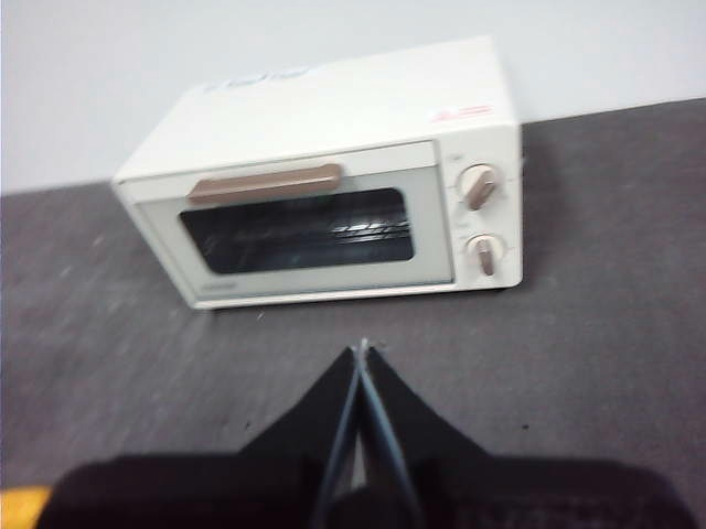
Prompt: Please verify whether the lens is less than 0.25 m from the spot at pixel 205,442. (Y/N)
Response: N.

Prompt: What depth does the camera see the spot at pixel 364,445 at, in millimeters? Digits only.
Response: 112

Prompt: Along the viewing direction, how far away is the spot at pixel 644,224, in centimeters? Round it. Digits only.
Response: 56

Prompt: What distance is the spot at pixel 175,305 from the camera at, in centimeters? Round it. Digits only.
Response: 61

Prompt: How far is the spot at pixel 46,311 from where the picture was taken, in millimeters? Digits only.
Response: 647

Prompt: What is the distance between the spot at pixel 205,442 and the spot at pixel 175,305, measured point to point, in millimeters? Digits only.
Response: 205

